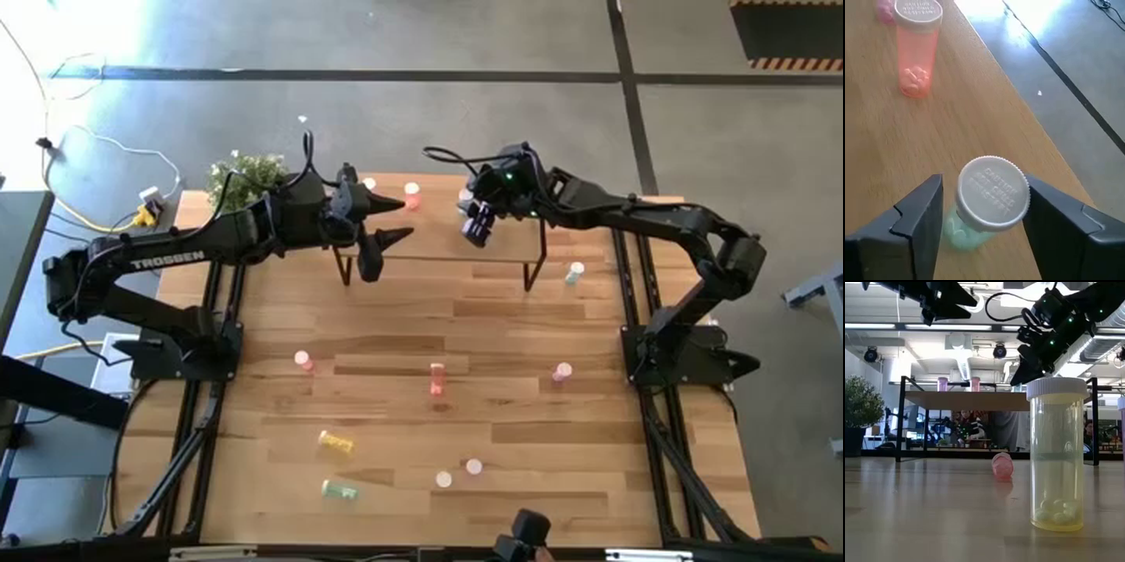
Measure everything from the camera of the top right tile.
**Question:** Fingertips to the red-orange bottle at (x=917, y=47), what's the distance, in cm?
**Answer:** 9.0 centimetres

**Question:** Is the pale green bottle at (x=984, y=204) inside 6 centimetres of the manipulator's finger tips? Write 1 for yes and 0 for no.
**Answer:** 1

